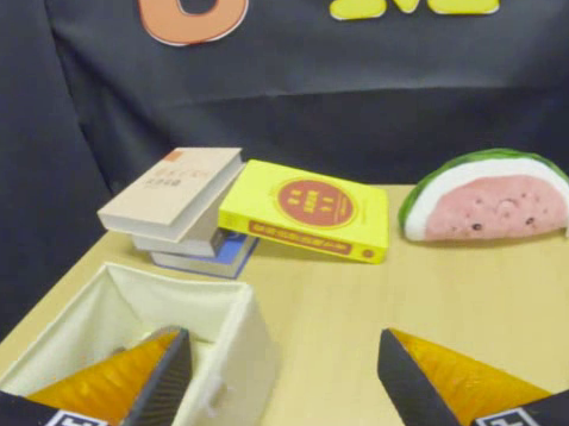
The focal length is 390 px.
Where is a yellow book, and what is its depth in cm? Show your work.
Pixel: (308, 211)
Edge pixels: (228, 191), (388, 229)
Size in pixels = √((388 − 228)² + (229 − 191)²) = 164 px
True size ≈ 27.1 cm
Depth = focal length × true size ÷ size in pixels = 390 × 27.1 ÷ 164 = 64.4 cm
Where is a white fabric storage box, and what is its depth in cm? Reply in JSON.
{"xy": [225, 381], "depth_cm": 26.9}
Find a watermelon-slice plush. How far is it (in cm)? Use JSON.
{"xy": [493, 199], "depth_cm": 52.5}
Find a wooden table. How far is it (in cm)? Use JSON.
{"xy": [475, 304], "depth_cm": 45.6}
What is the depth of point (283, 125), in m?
0.903
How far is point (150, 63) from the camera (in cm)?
90.4
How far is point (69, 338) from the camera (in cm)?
32.5
